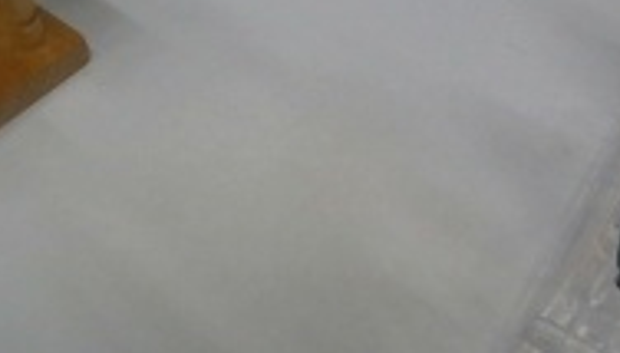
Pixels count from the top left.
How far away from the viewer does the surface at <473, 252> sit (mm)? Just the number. 261
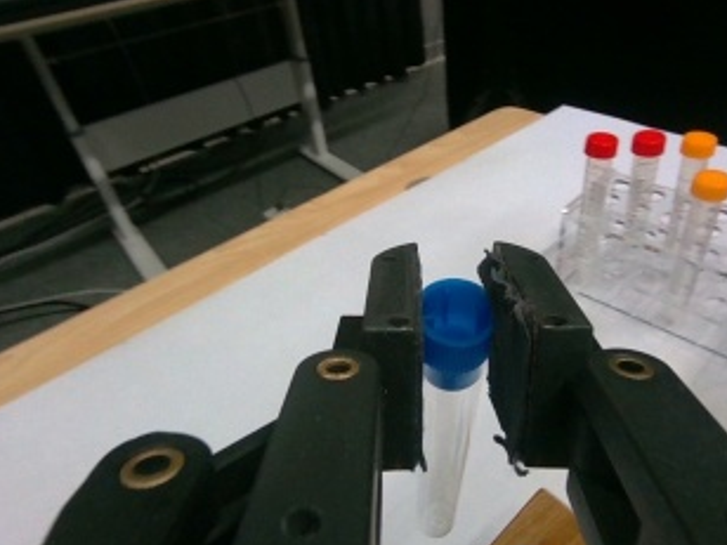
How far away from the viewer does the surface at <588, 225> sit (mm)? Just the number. 356
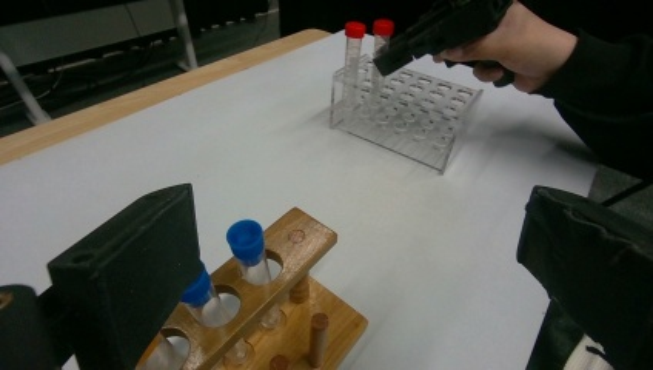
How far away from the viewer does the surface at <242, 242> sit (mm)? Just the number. 152
